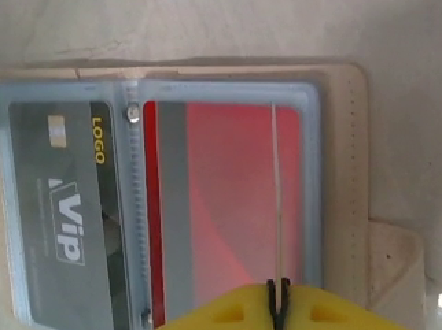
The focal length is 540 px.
Relative to the camera, is the spot at (184, 229) farther off than the card holder seen at (348, 168)? (yes/no)

Yes

how far away is the card holder seen at (348, 168) from the spot at (184, 229)
I need it in inches.

About 2in apart.

Where along the depth axis is the spot at (432, 34), counting from the camera, in inches?

I'd estimate 5in.

